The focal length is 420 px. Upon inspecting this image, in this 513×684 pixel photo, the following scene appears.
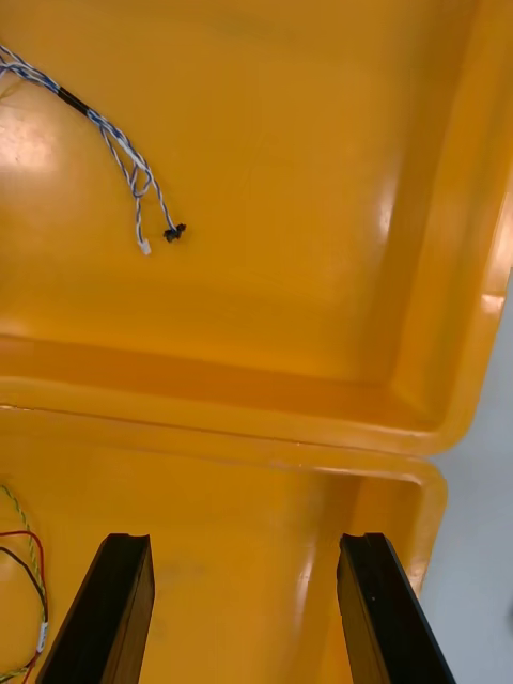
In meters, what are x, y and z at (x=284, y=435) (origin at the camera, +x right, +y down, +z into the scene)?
(0.020, 0.050, 0.224)

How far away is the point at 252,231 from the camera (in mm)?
265

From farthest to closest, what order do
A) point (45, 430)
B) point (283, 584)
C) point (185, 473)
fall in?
point (283, 584), point (185, 473), point (45, 430)

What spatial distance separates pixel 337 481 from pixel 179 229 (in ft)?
0.67

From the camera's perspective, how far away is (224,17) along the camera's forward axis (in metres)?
0.24

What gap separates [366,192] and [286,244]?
0.06 meters

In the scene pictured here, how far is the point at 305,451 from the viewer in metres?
0.23

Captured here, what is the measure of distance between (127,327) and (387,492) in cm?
20.1

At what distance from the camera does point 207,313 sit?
10.72 inches

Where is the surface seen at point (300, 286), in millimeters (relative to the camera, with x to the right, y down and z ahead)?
(35, -36, 275)

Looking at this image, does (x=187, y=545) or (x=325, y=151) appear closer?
(x=325, y=151)

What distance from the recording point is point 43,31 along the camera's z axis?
23.5 centimetres

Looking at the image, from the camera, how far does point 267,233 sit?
0.875ft

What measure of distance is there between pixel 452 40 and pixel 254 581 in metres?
0.39

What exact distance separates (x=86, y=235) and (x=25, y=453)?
149 millimetres

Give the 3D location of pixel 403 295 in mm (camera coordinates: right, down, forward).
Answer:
(105, -31, 283)

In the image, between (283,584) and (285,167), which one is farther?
(283,584)

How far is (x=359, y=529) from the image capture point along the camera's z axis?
302 mm

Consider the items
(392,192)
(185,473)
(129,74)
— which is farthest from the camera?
(185,473)

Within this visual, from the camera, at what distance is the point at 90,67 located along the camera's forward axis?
0.24 meters

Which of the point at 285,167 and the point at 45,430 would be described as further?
the point at 285,167

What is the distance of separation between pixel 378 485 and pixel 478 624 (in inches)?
6.80

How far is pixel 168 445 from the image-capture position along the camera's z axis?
0.22 meters
